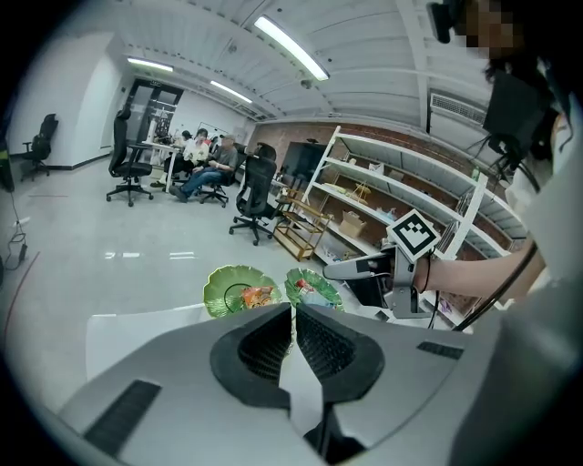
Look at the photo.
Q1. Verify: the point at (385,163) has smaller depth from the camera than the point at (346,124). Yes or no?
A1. Yes

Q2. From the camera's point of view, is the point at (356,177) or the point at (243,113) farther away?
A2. The point at (243,113)

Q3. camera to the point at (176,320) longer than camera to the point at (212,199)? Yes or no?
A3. No

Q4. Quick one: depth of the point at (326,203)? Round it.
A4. ~8 feet

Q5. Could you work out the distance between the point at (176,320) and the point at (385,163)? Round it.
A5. ~9 feet

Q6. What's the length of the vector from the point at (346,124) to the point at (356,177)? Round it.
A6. ~4 feet

